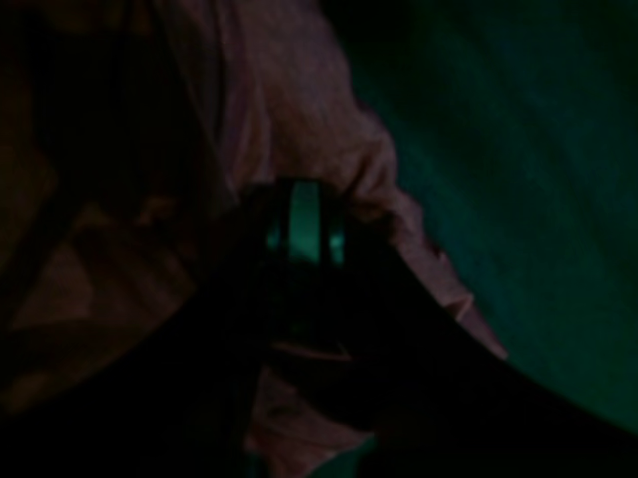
What's the distance to point (621, 149) from the camera position?
1. 0.057 m 2. 0.233 m 3. 0.091 m 4. 0.146 m
Answer: 4.
How far does point (7, 171) lie from the point of view of this shot?
1. 0.138 m 2. 0.090 m 3. 0.059 m
Answer: 2.
Can you measure point (272, 91) to point (27, 201)?
1. 0.128 m 2. 0.071 m
Answer: 2.
quick check: point (27, 201) or point (561, 216) closer to cam?
1. point (561, 216) 2. point (27, 201)
Answer: 2.
Verify: point (272, 91) has smaller depth from the camera than point (432, 74).
1. Yes 2. No
Answer: 1.
